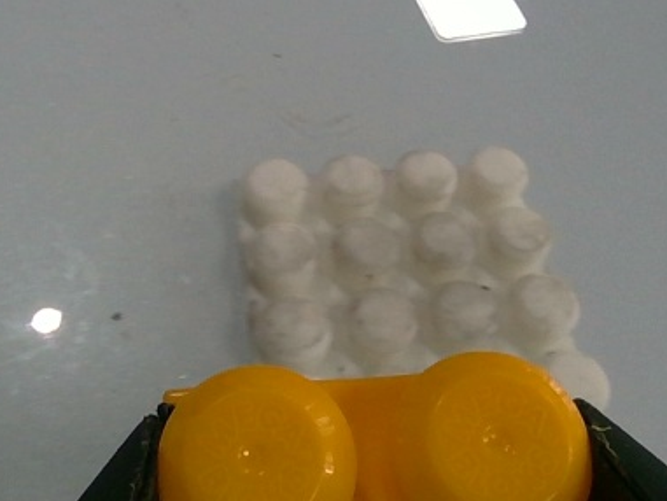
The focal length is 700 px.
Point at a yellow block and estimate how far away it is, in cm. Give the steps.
Position in the image: (449, 472)
Endpoints: (159, 487), (589, 457)
Size in the image = √((589 − 159)² + (487 − 457)²) = 431 px
Actual size ≈ 5.3 cm
Distance = focal length × actual size / size in the image = 700 × 5.3 / 431 = 8.6 cm
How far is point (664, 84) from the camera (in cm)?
37.0
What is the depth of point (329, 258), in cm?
27.4
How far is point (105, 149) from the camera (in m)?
0.320
